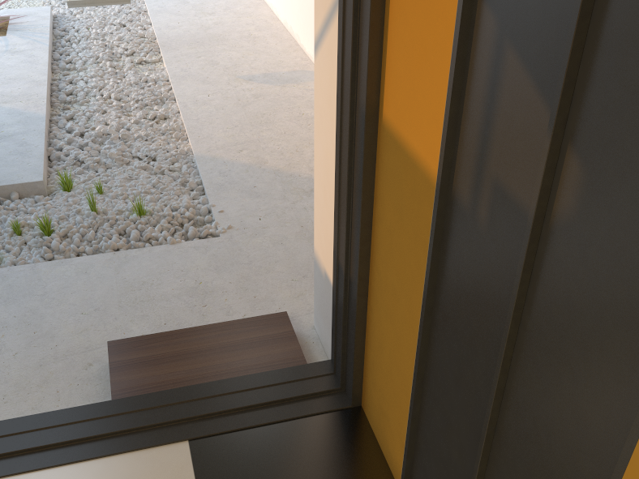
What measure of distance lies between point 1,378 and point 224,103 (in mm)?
2717

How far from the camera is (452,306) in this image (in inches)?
62.2

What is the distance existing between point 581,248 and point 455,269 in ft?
1.54

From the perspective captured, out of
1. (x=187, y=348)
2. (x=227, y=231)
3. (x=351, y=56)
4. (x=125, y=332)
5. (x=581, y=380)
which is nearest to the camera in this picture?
(x=581, y=380)

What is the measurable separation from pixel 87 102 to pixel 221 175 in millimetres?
1563

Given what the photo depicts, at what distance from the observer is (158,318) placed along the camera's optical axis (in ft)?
9.77

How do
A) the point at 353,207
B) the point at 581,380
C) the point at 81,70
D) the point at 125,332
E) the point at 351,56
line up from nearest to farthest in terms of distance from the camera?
1. the point at 581,380
2. the point at 351,56
3. the point at 353,207
4. the point at 125,332
5. the point at 81,70

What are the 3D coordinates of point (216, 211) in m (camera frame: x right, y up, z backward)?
(-0.53, 0.14, -3.71)

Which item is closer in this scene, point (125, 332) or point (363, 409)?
point (363, 409)

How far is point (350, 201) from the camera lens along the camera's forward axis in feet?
6.66

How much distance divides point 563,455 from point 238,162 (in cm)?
322

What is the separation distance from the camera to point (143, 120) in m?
4.73

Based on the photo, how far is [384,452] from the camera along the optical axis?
2.18m

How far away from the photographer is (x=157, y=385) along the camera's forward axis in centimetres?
250

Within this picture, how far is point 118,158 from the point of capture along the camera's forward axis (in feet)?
13.7

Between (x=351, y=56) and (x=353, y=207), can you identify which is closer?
(x=351, y=56)

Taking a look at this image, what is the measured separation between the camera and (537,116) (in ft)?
3.81

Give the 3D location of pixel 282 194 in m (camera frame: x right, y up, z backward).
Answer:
(-0.20, 0.23, -3.86)

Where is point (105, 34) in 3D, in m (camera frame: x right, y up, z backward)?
(-1.79, 1.71, -6.21)

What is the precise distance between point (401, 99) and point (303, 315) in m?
1.50

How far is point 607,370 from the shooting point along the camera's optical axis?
1.05m

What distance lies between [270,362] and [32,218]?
174 centimetres
